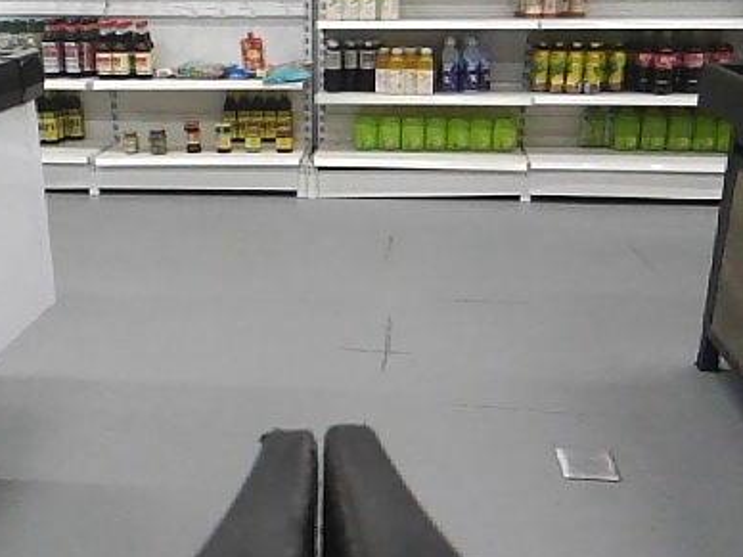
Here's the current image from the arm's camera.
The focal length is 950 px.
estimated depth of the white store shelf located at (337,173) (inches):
155.2
